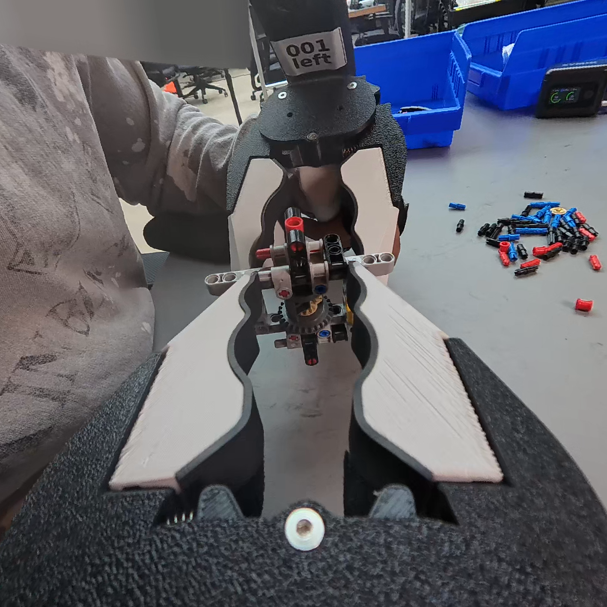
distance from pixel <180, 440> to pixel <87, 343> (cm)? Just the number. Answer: 18.7
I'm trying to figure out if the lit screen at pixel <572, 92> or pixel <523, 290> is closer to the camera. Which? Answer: pixel <523, 290>
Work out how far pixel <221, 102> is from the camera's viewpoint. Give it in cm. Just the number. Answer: 446.5
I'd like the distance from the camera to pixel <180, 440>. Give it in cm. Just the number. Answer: 6.9
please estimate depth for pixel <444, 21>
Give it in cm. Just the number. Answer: 441.5
